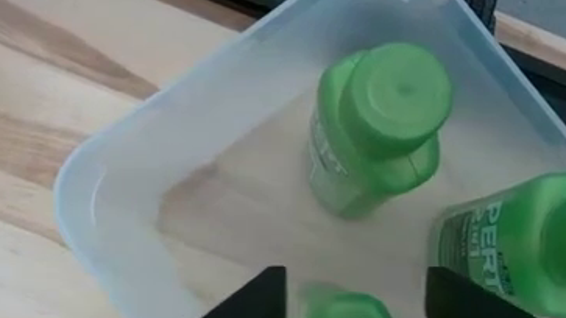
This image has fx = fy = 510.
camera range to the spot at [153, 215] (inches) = 8
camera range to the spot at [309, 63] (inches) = 8
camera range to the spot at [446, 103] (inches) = 4
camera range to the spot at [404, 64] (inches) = 4
